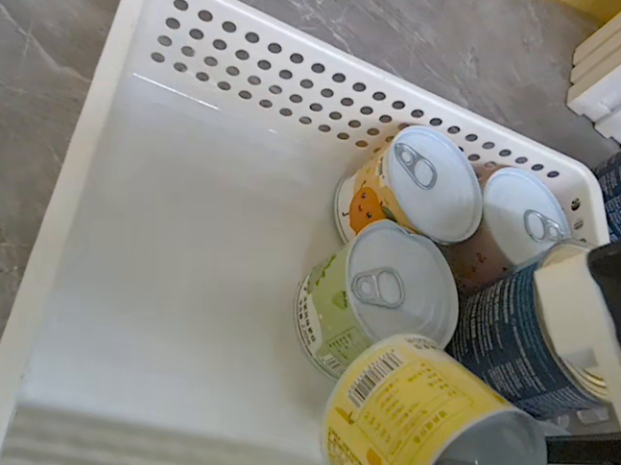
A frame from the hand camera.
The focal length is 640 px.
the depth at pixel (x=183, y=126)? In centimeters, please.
It's 40.6cm away.
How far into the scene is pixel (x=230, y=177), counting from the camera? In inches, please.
Roughly 16.1in from the viewpoint.
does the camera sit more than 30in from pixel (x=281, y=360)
No
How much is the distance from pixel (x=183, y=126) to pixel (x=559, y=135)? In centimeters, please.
Straight line: 37.3cm.
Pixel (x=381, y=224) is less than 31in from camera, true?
Yes
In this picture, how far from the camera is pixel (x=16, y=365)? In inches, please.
It's 9.5in away.
